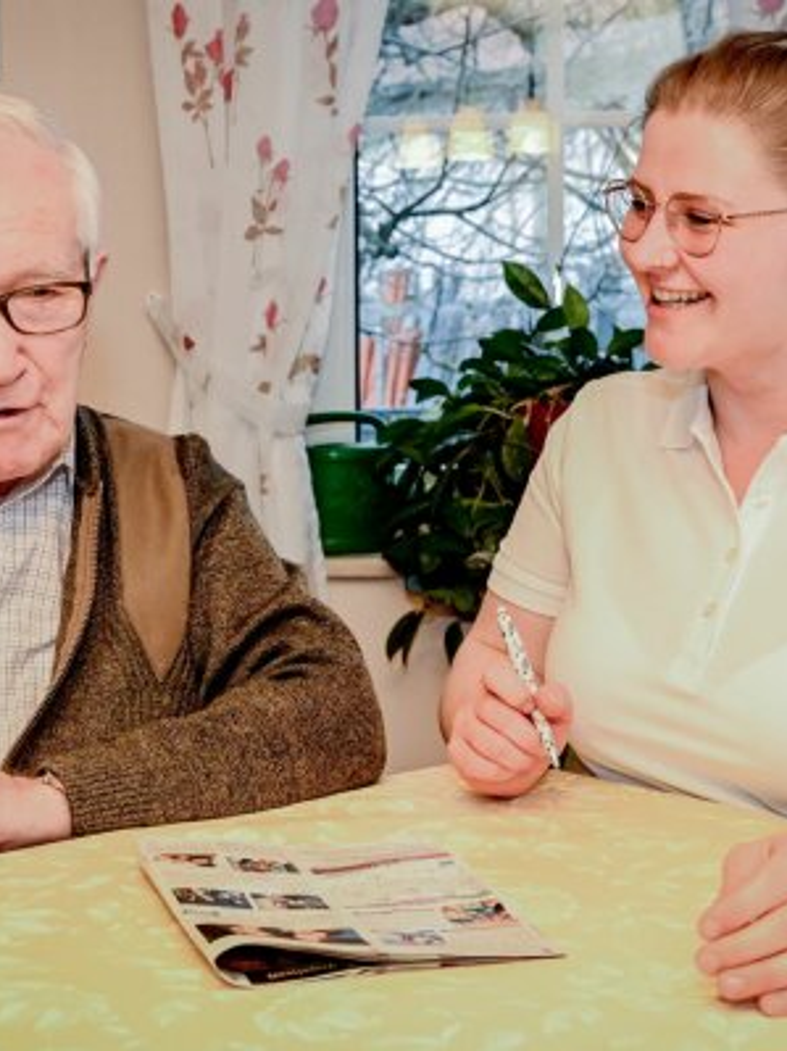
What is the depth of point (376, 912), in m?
1.16
